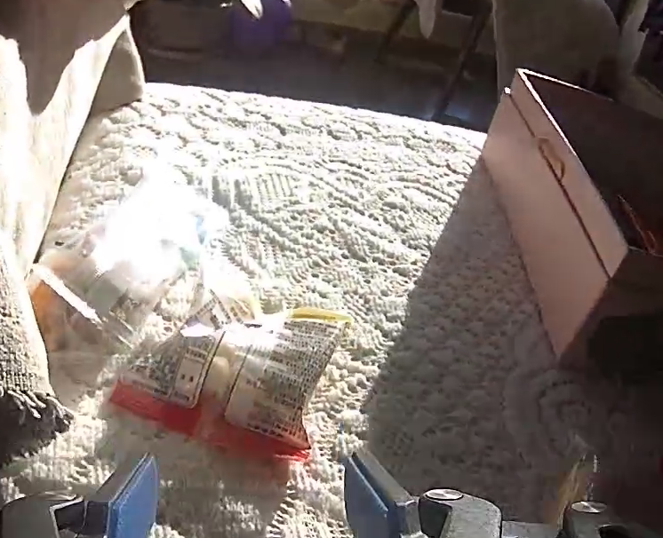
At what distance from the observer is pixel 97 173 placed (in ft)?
1.050

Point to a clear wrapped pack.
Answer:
[119,271]

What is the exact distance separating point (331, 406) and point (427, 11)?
1.598 meters

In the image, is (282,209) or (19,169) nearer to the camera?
(19,169)

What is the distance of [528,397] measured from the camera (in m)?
0.274

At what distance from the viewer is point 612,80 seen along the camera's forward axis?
244.0 centimetres

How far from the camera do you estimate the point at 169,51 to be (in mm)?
1826

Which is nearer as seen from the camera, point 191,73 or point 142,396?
point 142,396

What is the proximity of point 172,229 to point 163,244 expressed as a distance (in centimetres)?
1.6

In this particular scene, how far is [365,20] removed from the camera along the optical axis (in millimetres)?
2125

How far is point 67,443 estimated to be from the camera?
0.198 meters

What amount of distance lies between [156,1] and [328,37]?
0.600 m

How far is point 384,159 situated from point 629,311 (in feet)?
0.627

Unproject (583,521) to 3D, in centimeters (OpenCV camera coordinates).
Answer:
(3.9, 3.7, 8.9)

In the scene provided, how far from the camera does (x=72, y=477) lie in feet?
0.617

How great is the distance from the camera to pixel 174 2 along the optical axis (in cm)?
174.5

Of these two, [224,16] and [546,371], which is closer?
[546,371]

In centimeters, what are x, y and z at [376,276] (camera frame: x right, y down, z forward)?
(2.1, 0.3, 31.4)
